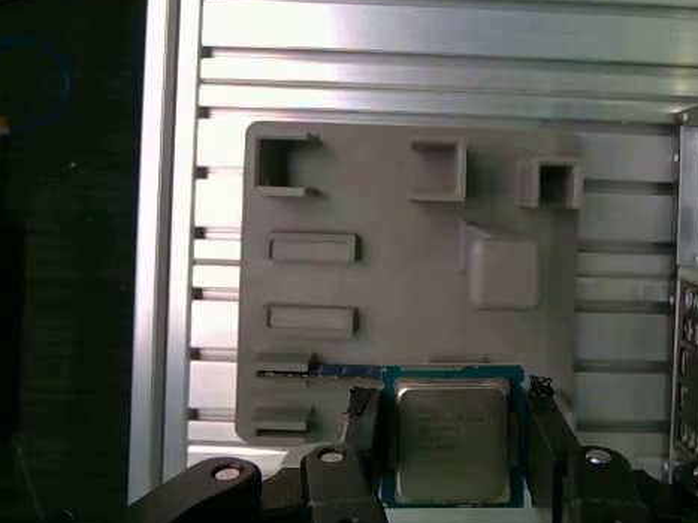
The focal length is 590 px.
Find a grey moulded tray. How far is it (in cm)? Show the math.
Pixel: (389, 202)
Edges: (239, 281), (573, 289)
Size in pixels = sqrt((573 - 239)^2 + (289 - 281)^2) = 334 px
Actual size ≈ 21.8 cm
Distance = focal length * actual size / size in pixels = 590 * 21.8 / 334 = 38.5 cm
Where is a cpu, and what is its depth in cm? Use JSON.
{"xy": [453, 440], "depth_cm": 14.9}
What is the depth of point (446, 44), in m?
0.39
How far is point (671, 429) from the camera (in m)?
0.38
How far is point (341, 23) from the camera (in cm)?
39.2
